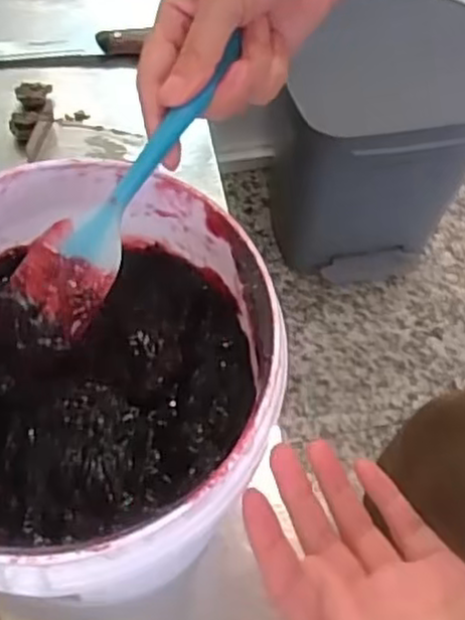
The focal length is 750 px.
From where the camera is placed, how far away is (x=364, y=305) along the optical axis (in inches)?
58.29

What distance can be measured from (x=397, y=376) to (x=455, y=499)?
0.91 meters

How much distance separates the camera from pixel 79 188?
0.41 m

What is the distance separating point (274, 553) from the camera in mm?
360

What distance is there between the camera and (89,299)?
327mm

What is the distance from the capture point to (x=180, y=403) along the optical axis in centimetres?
41.2

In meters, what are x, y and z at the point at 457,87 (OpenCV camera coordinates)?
(0.332, -0.329, 1.062)

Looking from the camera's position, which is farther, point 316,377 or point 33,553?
point 316,377

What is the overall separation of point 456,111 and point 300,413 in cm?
59.7

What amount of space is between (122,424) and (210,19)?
212mm

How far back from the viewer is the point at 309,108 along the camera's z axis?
103.4 centimetres

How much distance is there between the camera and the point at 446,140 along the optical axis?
1097mm

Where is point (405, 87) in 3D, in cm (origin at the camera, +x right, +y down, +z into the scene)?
(25.1, -32.3, 104.3)

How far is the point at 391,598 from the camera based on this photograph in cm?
34.3

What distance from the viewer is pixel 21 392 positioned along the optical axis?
16.65 inches

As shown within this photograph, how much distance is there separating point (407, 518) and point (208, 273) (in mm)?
163

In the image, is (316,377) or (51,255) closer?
(51,255)

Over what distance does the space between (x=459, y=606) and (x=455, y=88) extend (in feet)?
2.90

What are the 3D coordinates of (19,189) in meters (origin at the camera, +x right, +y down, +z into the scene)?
(-0.114, -0.065, 0.396)

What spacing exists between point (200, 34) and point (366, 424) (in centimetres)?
110.9
